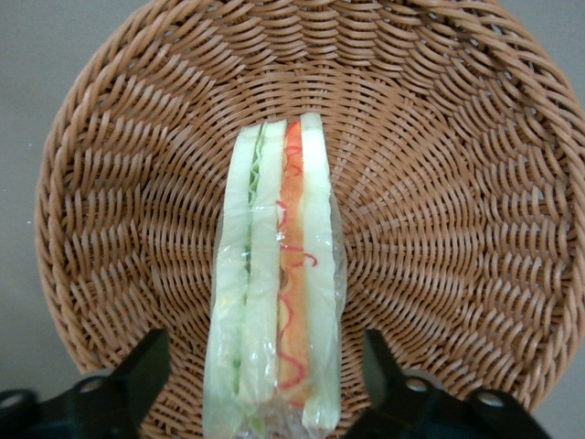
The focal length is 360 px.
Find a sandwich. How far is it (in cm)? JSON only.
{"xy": [273, 293], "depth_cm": 13.5}
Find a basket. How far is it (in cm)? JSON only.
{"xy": [458, 183], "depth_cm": 21.3}
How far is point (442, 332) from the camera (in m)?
0.231
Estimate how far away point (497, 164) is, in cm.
19.8
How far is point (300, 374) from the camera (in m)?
0.122
